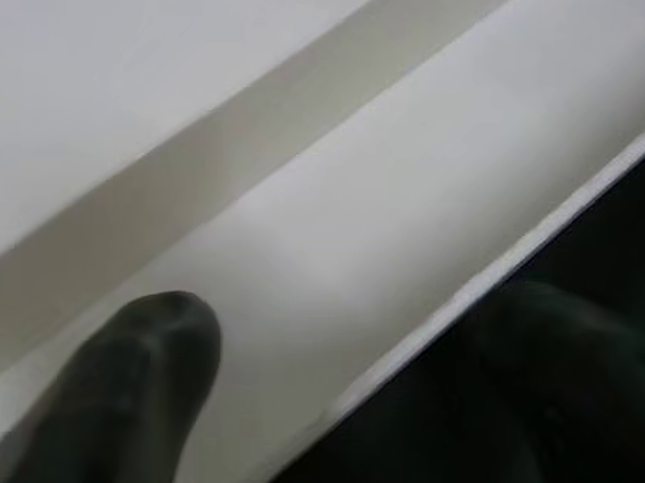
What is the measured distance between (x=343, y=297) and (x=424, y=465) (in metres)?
0.040

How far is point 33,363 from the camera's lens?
11.7cm

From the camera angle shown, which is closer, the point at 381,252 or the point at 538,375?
the point at 538,375

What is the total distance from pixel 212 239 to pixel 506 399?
7.4cm

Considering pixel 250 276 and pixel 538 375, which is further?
pixel 250 276

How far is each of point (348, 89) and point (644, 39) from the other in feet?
0.255

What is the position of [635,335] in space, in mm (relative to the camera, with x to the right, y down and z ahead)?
(40, 12, 75)

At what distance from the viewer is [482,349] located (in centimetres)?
9.0

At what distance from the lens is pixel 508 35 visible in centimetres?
15.6

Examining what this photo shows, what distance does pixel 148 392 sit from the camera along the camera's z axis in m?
0.068

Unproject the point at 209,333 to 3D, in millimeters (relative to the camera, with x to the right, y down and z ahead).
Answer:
(-17, 14, 89)

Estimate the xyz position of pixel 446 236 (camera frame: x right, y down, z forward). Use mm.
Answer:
(27, -1, 129)

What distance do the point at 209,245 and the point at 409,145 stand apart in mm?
54

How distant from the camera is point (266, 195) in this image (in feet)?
0.455

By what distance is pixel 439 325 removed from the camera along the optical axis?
9.2 cm

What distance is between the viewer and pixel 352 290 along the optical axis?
0.410ft

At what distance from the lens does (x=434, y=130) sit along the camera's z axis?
14.4 cm

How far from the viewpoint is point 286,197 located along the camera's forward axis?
0.453 feet

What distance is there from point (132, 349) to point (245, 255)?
0.061 meters

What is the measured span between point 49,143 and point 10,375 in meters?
0.070
